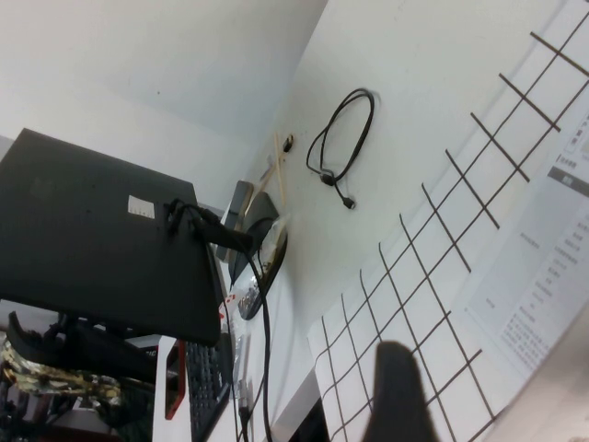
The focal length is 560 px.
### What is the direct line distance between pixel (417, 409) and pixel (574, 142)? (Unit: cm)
36.6 cm.

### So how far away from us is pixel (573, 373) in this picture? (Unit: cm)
34.2 cm.

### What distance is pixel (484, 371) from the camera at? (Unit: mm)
411 mm.

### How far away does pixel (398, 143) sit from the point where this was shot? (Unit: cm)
65.1 cm.

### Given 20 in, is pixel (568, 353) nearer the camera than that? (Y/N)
Y.

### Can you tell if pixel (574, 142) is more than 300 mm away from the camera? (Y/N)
Y.

